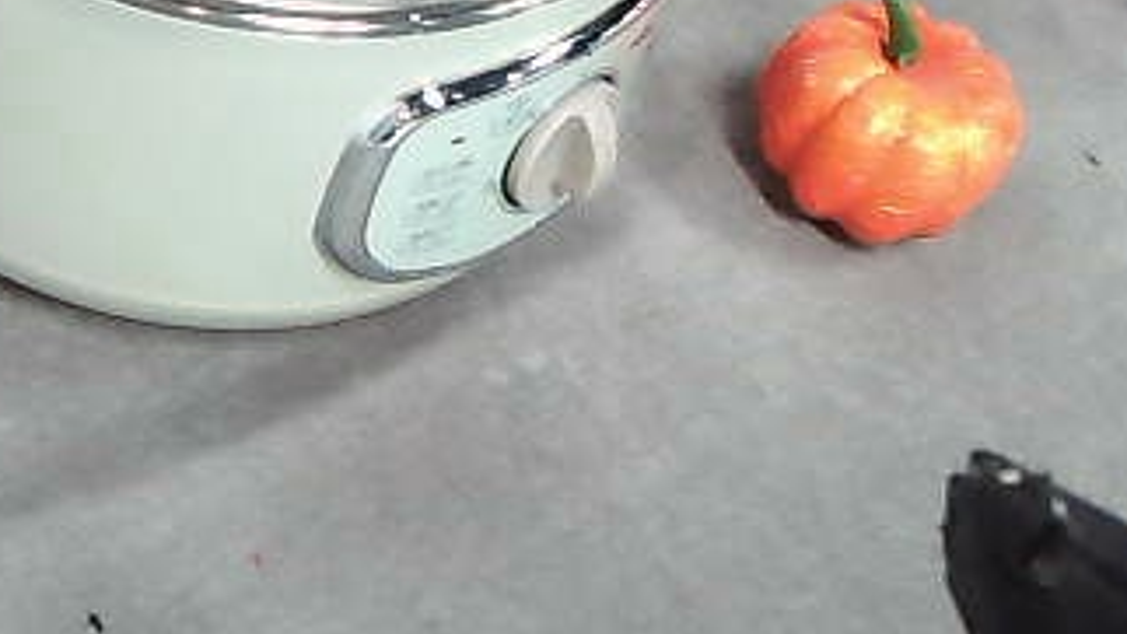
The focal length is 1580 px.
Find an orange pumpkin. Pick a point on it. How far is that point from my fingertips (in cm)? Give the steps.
Where the fingertips would meet: at (420, 512), depth ≈ 13.3 cm
Orange pumpkin: at (890, 110), depth ≈ 49.6 cm
Ahead = object depth - fingertip depth = 49.6 - 13.3 = 36.3 cm
Right of the fingertips ≈ 14.7 cm
Down from the fingertips ≈ -5.2 cm
Straight-line distance = √(ahead² + right² + down²) = √(36.3² + 14.7² + (-5.2)²) = 39.5 cm
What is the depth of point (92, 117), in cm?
36.3
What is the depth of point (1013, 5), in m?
0.622
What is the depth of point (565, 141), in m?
0.398
